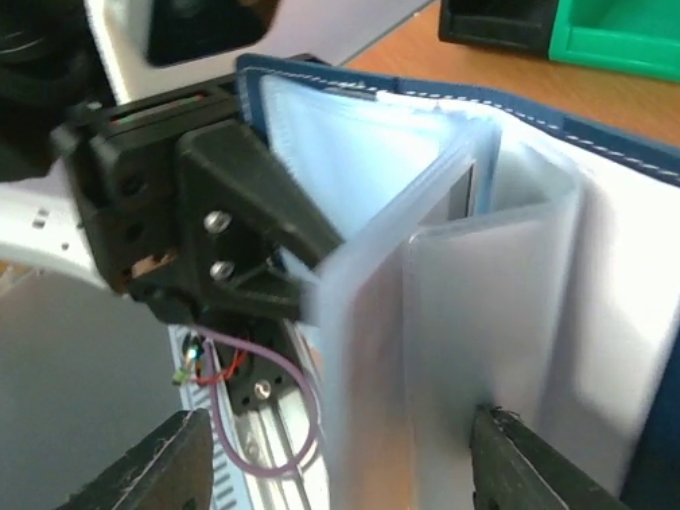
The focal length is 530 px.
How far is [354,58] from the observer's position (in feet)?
2.06

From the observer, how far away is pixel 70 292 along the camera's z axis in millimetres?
653

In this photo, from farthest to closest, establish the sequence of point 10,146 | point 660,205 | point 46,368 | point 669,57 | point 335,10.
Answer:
point 335,10, point 46,368, point 669,57, point 10,146, point 660,205

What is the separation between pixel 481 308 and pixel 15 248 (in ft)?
1.32

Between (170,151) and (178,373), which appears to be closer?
(170,151)

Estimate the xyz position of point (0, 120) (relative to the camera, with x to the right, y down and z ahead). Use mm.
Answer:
(-145, -58, 223)

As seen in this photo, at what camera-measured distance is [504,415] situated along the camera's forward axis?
8.7 cm

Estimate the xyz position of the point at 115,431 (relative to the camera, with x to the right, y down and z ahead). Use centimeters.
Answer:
(-22.1, 17.3, 51.9)

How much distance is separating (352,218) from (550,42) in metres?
0.40

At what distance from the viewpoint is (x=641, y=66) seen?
0.41m

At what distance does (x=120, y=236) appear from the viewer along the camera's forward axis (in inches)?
6.61

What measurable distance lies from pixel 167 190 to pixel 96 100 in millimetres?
76

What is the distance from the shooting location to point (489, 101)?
10.6 cm

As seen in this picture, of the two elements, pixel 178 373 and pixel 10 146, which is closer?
pixel 10 146

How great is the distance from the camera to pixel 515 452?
0.08 metres

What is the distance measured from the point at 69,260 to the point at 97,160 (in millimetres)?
271

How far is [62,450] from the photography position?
21.17 inches

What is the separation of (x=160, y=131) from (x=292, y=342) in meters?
0.34

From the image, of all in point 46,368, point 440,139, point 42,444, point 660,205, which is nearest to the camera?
point 660,205

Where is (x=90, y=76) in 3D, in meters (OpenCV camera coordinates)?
(-0.097, -0.070, 0.204)

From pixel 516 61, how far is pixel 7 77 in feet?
1.48

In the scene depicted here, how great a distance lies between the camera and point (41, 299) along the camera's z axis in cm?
67.4

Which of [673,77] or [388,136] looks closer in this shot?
[388,136]
